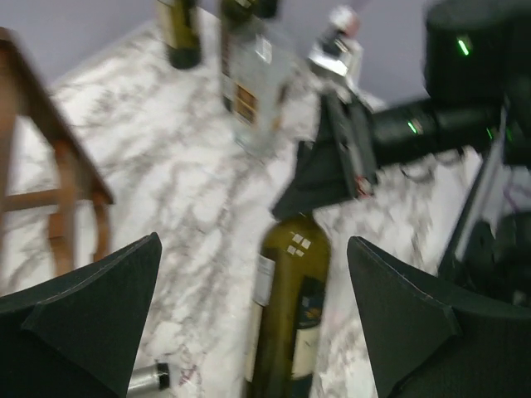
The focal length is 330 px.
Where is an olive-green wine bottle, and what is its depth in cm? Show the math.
Position in the image: (294, 259)
Edge pixels: (252, 302), (321, 312)
Span in the image = √((321 − 252)² + (312 − 302)²) = 70 px
True span ≈ 6.7 cm
Distance = focal length × true span ÷ span in the image = 330 × 6.7 ÷ 70 = 31.6 cm
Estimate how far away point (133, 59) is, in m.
0.640
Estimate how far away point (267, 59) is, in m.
0.385
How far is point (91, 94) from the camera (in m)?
0.585
